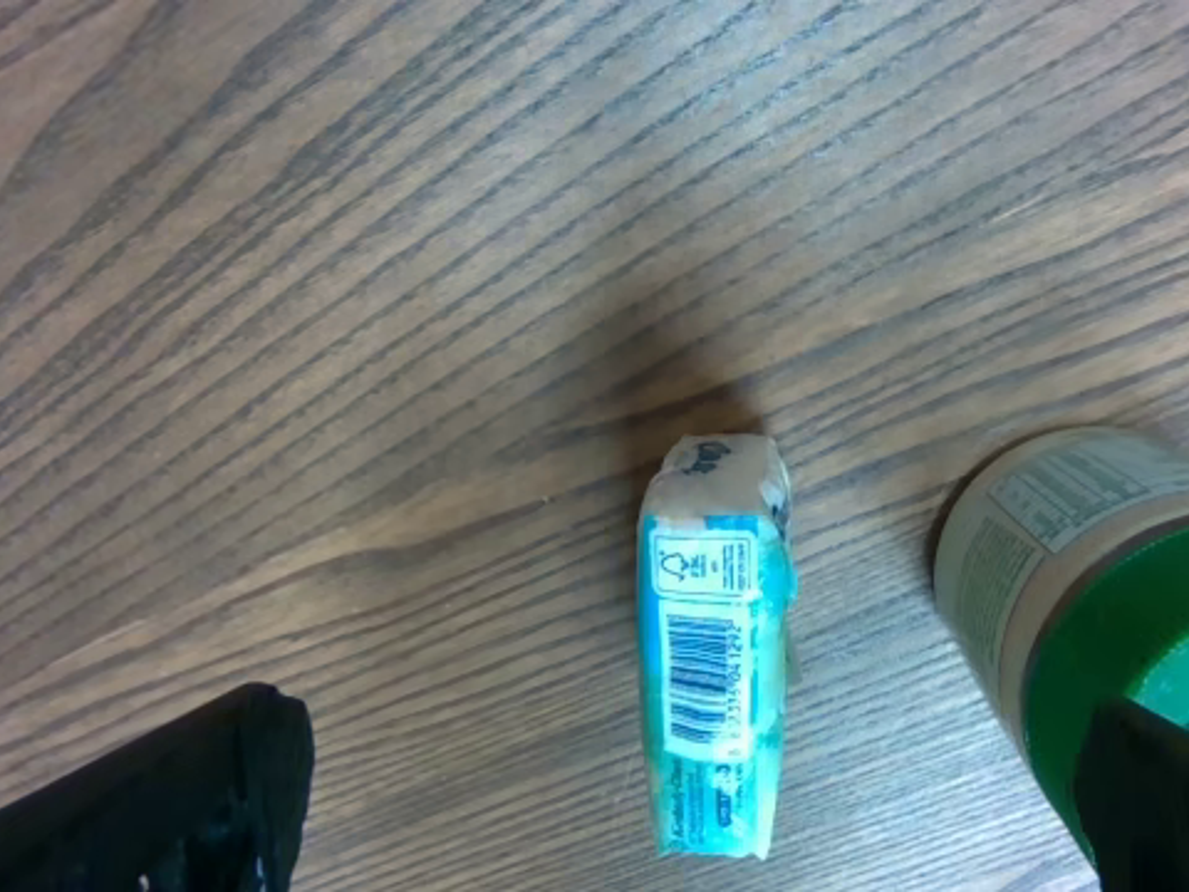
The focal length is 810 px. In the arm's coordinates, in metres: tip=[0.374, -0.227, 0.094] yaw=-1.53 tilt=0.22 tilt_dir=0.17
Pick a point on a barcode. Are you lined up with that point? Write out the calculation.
Barcode: at (702, 630)
Going straight down, the gripper lands at: (688, 580)
Offset right in the picture ≈ 0.003 m
Offset up in the picture ≈ -0.009 m
Picture right, in the arm's axes = (cos(yaw), sin(yaw)) = (cos(-1.53), sin(-1.53)) = (0.041, -0.999)
Picture up, in the arm's axes = (-sin(yaw), cos(yaw)) = (0.999, 0.041)
Move = offset right × picture right + offset up × picture up = 0.003 × (0.041, -0.999) + (-0.009) × (0.999, 0.041) = (-0.009, -0.003) m
Target = tip + move = (0.374, -0.227) + (-0.009, -0.003) = (0.365, -0.230) m
Distance to move = √((-0.009)² + (-0.003)²) = 0.009 m
Lined up (within 0.02 m)? 0.009 < 0.02, so yes
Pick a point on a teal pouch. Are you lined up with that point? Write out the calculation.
Teal pouch: at (719, 585)
Going straight down, the gripper lands at: (688, 580)
Offset right in the picture ≈ 0.005 m
Offset up in the picture ≈ 0.000 m
Picture right, in the arm's axes = (cos(yaw), sin(yaw)) = (cos(-1.53), sin(-1.53)) = (0.041, -0.999)
Picture up, in the arm's axes = (-sin(yaw), cos(yaw)) = (0.999, 0.041)
Move = offset right × picture right + offset up × picture up = 0.005 × (0.041, -0.999) + 0.000 × (0.999, 0.041) = (0.000, -0.005) m
Target = tip + move = (0.374, -0.227) + (0.000, -0.005) = (0.374, -0.232) m
Distance to move = √(0.000² + (-0.005)²) = 0.005 m
Lined up (within 0.02 m)? 0.005 < 0.02, so yes
